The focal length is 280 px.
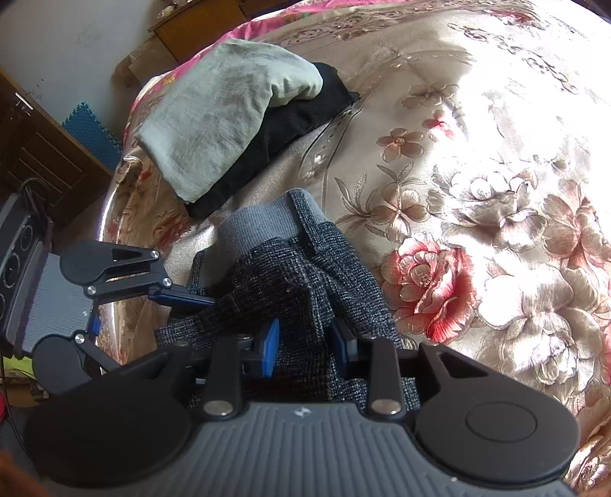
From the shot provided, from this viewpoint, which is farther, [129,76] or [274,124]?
[129,76]

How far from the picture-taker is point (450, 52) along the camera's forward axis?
25.2 centimetres

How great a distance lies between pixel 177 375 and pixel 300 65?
12.68 inches

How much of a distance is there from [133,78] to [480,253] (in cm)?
187.4

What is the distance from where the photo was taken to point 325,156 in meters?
0.258

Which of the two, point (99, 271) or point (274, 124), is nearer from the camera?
point (99, 271)

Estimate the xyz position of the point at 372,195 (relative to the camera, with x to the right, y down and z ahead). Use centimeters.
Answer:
(5.6, -5.0, 21.7)

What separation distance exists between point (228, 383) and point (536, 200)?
0.844ft

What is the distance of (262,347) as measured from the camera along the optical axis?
9.7cm

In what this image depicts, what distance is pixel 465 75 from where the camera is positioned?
0.234 metres

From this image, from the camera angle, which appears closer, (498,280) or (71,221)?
(498,280)

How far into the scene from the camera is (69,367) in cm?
13.3

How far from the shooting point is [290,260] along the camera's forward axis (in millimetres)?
177

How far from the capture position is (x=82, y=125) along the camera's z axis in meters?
1.239

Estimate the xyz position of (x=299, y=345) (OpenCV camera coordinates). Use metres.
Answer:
(-0.001, 0.045, 0.141)

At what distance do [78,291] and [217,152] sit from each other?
17.7 centimetres

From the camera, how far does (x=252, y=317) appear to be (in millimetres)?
168

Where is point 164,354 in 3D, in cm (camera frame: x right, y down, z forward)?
(-4.2, 3.0, 7.7)

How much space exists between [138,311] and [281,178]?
0.712ft

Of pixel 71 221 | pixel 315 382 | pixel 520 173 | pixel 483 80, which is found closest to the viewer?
pixel 315 382

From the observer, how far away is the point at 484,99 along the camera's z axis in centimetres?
22.0

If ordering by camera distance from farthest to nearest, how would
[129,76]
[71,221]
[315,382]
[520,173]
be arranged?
[71,221], [129,76], [520,173], [315,382]

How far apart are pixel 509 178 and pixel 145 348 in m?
0.389
